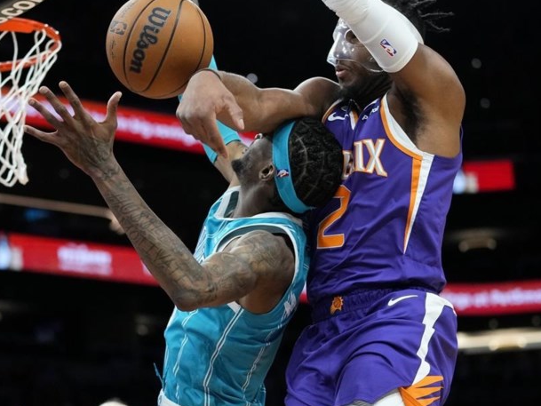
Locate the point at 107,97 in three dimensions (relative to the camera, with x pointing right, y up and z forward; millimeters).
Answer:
(-2571, 1663, 17882)

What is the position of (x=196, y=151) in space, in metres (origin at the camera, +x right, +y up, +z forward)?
(-1.11, 0.78, 17.18)

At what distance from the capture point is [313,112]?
3876mm

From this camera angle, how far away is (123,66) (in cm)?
346

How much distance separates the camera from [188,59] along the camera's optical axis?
3.43 metres

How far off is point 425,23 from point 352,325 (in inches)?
44.2

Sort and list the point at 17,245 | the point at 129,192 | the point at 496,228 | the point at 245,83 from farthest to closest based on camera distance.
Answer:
the point at 496,228 > the point at 17,245 > the point at 245,83 > the point at 129,192

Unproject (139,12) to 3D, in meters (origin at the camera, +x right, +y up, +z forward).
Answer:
(-0.40, 0.58, 3.47)

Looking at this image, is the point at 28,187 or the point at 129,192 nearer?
the point at 129,192

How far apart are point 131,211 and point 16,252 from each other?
519 inches

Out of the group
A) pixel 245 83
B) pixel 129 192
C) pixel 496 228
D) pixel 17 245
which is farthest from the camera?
pixel 496 228

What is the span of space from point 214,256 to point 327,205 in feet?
1.86

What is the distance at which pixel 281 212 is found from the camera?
3.70m

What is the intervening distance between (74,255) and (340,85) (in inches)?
510

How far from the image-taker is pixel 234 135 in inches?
178

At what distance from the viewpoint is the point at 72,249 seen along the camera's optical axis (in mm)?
16376

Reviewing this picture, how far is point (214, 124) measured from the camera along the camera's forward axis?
3111mm

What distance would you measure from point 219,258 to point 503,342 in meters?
19.5

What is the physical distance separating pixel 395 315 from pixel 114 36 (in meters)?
1.21

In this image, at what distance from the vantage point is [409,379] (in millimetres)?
3333

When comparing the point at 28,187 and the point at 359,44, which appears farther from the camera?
the point at 28,187

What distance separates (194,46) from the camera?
3.44 meters

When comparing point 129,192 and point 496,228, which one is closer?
point 129,192
